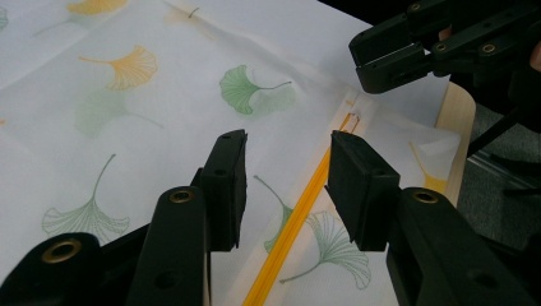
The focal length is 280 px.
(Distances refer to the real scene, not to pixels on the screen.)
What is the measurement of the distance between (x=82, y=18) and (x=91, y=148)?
0.475ft

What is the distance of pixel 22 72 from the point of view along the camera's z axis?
213mm

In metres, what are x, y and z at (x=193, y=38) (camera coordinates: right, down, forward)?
(-0.072, -0.108, 0.262)

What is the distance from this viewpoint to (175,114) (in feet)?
0.707

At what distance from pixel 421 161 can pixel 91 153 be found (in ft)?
0.826

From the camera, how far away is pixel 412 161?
0.744 ft

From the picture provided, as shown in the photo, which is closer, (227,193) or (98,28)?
(227,193)

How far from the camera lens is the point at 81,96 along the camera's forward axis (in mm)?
210

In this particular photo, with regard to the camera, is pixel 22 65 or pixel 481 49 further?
pixel 22 65

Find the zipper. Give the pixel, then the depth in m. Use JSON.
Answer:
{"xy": [300, 211], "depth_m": 0.190}

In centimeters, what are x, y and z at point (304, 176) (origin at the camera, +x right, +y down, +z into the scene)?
(2.6, 1.8, 20.5)

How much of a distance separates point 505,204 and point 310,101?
1.172 m

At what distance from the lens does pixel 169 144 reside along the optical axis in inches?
7.93

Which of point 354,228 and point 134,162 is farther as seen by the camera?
point 134,162

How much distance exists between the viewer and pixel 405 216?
0.220 feet

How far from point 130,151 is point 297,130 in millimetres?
126

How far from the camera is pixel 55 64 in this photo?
0.727 ft

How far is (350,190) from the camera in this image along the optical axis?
0.084m
